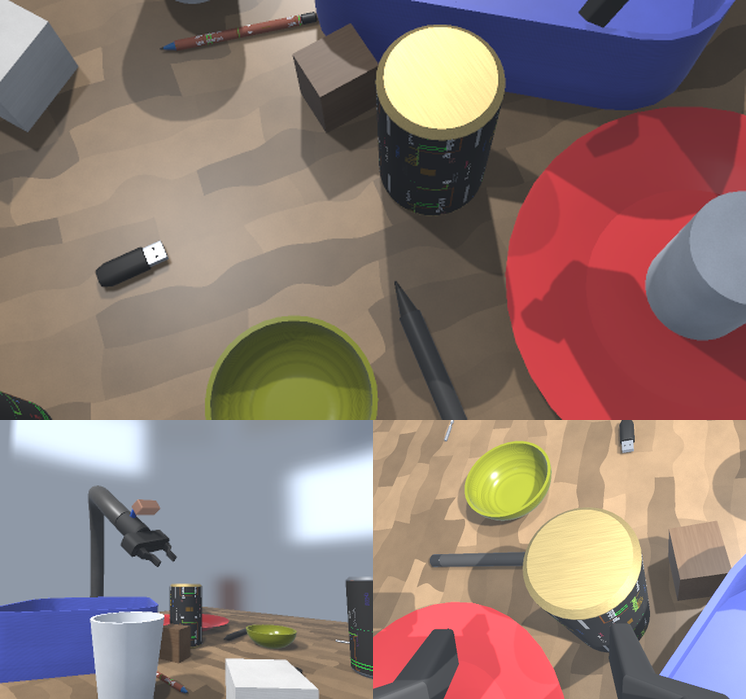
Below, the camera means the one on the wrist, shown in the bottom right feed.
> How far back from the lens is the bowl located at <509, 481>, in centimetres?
36.9 centimetres.
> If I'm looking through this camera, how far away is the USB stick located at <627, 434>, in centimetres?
34.1 centimetres.
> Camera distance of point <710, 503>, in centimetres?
29.4 centimetres.
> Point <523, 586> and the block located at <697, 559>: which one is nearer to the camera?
The block located at <697, 559>.
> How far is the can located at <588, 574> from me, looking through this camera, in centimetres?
16.8 centimetres.
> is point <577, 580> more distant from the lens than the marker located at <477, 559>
No.
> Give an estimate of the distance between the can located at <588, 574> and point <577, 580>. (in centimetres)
0.7 centimetres.
